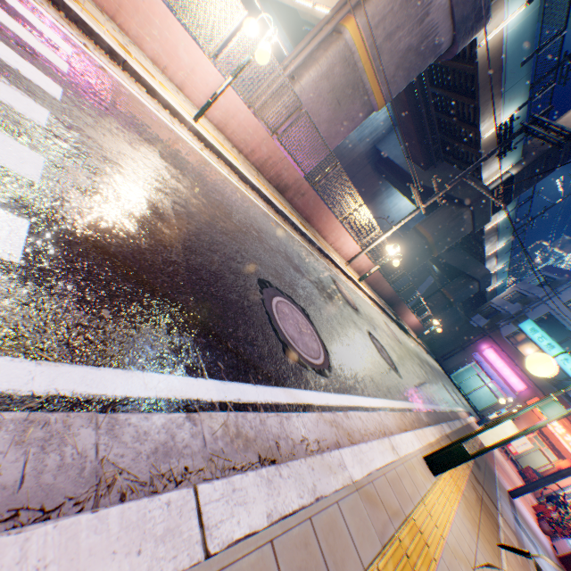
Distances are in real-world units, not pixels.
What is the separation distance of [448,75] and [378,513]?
61.8 ft

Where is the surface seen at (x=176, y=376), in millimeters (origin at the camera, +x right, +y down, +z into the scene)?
(-637, 533, 1664)

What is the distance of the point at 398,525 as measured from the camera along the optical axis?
2160mm

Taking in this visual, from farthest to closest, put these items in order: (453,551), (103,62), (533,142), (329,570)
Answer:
(533,142) → (103,62) → (453,551) → (329,570)

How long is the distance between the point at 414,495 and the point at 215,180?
5311 mm

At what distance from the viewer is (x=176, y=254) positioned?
2520 millimetres

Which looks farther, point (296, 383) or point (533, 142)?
point (533, 142)

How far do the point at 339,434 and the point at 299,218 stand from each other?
29.0 ft

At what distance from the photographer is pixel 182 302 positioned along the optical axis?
2.16m

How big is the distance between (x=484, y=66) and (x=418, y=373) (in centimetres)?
1326

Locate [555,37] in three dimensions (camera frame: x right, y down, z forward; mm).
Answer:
(11543, -10627, 12211)

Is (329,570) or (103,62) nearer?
(329,570)

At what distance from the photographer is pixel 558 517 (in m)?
9.16

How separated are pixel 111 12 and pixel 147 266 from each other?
22.0ft

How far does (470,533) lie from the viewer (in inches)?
133

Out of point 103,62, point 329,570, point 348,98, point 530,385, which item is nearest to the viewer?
point 329,570

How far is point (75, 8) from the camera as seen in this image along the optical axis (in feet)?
13.9

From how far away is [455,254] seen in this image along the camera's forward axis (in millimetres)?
30406

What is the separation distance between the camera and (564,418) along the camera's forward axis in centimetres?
2555

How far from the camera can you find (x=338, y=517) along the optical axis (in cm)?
168

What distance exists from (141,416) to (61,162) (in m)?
1.92

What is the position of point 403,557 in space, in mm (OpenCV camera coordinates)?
(799, 1835, 1929)

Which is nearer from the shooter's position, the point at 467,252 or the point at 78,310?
the point at 78,310
